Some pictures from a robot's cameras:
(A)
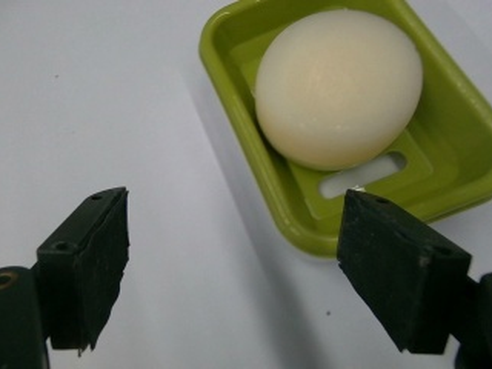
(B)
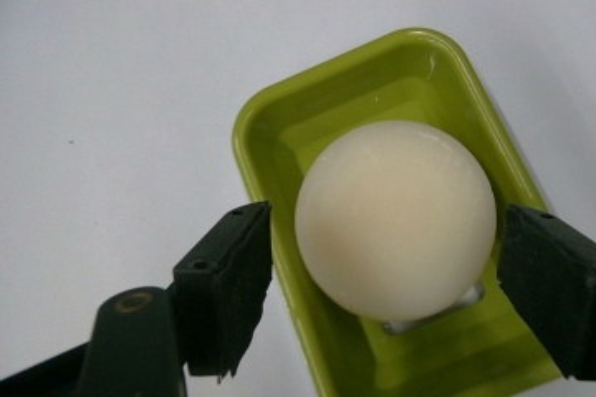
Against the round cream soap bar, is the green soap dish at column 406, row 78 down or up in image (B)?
Up
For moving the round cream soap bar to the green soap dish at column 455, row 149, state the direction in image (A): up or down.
Down
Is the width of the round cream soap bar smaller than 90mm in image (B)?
Yep
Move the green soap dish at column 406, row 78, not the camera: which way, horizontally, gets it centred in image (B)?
Left
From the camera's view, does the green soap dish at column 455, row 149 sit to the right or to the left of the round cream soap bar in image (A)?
Right
